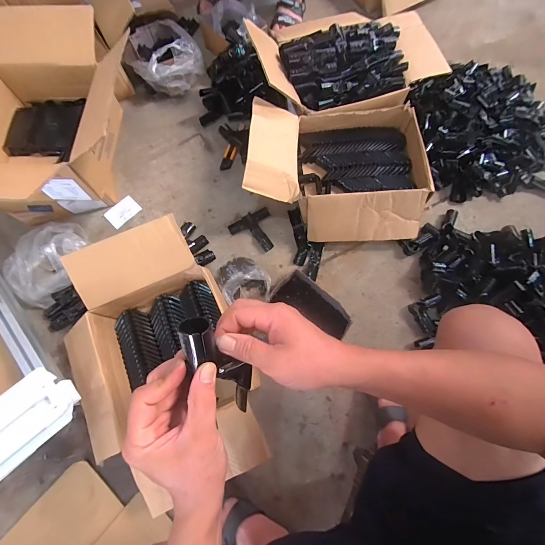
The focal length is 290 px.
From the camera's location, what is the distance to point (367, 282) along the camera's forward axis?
2.640ft

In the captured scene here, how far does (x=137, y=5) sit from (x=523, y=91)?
4.803ft

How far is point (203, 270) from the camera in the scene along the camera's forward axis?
69.3cm

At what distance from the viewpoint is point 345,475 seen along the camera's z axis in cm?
68.6

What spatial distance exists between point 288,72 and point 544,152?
0.820 metres

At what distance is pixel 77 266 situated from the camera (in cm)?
65.3

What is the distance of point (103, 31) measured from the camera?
97.5 cm

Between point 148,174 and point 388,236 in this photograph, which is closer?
point 388,236

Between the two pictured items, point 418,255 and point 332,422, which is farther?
point 418,255

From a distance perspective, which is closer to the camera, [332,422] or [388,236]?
[332,422]

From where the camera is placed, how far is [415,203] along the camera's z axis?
0.751 m

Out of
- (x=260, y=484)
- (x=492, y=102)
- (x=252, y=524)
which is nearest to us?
(x=252, y=524)

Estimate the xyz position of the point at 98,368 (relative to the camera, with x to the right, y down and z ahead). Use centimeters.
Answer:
(-38.0, 21.1, 63.8)

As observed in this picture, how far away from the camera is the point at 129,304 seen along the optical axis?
741mm

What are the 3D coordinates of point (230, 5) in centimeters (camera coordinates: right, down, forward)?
(-15.2, -97.3, 106.2)

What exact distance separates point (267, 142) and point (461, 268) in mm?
598

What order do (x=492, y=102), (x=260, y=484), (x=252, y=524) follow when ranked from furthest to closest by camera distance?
(x=492, y=102), (x=260, y=484), (x=252, y=524)

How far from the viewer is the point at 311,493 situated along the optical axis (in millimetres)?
681

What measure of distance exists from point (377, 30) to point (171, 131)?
696 mm

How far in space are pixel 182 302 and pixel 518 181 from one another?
1.047 metres

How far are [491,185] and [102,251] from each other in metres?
1.077

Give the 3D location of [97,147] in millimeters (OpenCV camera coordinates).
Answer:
(-441, -315, 737)

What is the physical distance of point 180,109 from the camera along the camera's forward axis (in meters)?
1.018
